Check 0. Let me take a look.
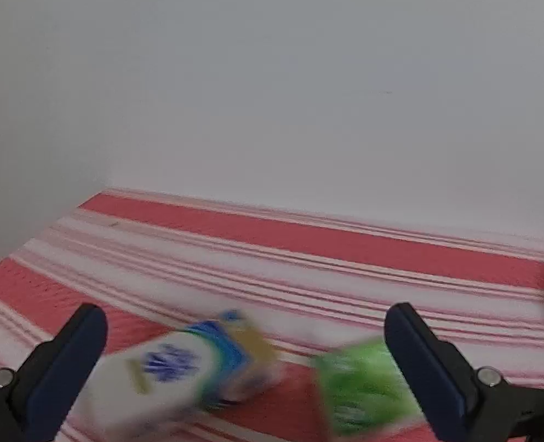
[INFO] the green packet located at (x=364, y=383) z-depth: 19 centimetres.
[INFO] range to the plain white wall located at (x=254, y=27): 32 centimetres.
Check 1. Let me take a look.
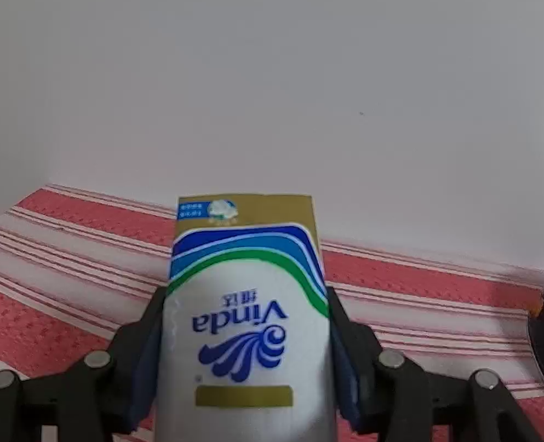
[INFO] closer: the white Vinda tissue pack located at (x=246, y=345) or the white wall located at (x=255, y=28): The white Vinda tissue pack.
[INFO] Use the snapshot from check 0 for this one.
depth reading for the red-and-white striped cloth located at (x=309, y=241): 39 centimetres.
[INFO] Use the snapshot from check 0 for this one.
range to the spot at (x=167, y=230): 41 centimetres.
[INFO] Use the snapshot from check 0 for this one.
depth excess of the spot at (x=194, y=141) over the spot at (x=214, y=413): 22 centimetres.
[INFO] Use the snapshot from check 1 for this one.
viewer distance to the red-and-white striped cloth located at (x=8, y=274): 25 centimetres.
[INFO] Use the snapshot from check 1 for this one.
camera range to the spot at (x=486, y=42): 28 centimetres.
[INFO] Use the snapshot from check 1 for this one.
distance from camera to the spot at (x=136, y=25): 30 centimetres.
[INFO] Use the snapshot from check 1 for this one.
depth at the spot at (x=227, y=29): 30 centimetres.
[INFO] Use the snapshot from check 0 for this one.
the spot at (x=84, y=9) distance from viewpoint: 35 centimetres.
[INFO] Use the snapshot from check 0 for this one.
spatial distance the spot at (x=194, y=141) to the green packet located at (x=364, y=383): 34 centimetres.
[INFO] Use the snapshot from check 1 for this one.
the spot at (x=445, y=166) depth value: 36 centimetres.
